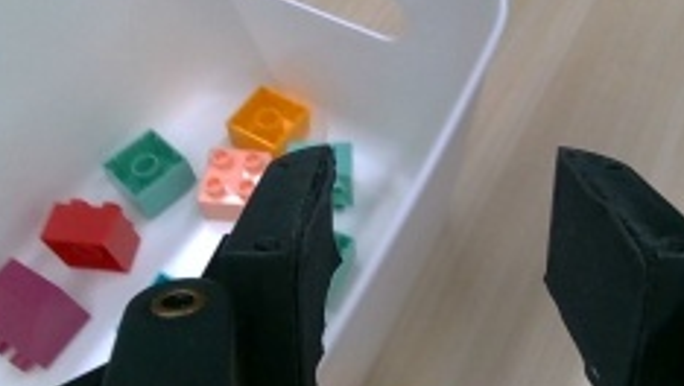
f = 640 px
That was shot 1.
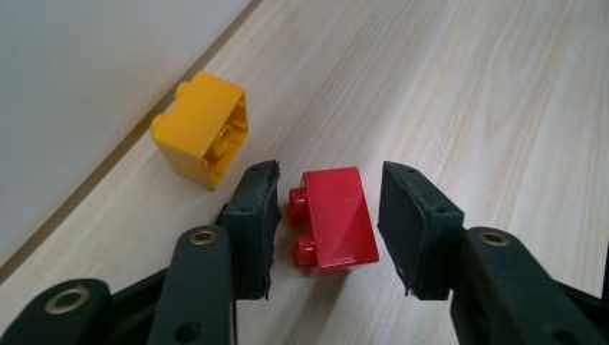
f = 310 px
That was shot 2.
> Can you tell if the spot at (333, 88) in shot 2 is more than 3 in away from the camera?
Yes
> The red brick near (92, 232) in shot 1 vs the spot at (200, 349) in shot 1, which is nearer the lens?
The spot at (200, 349) in shot 1
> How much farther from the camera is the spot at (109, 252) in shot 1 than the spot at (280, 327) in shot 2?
7.3 in
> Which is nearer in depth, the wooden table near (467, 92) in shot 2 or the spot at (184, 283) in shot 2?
The spot at (184, 283) in shot 2
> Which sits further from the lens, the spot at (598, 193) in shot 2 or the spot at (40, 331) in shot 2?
The spot at (598, 193) in shot 2
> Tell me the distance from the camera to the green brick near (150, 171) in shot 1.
Approx. 12.8 in
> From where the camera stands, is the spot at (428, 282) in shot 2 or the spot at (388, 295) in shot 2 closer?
The spot at (428, 282) in shot 2
